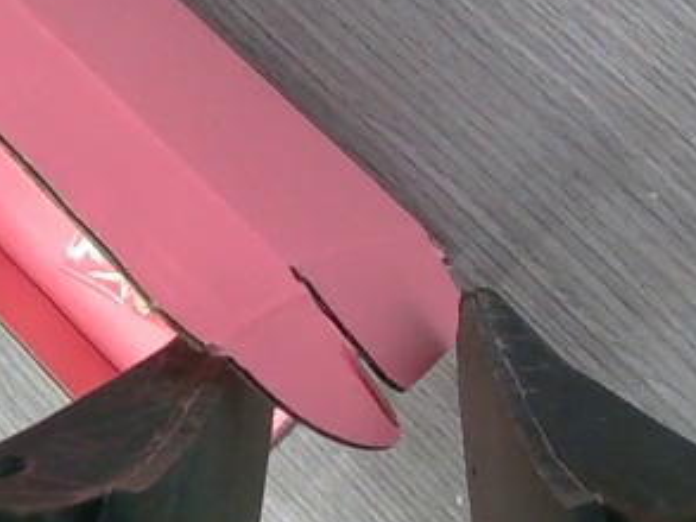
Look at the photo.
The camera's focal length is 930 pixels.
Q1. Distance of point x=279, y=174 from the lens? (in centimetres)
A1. 15.3 cm

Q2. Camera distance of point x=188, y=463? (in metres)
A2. 0.080 m

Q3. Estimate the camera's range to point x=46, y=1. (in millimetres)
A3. 136 mm

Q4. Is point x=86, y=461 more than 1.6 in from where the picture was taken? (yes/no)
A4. Yes

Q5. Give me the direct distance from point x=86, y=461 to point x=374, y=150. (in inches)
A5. 5.9 in

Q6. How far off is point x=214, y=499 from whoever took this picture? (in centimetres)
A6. 9.2 cm

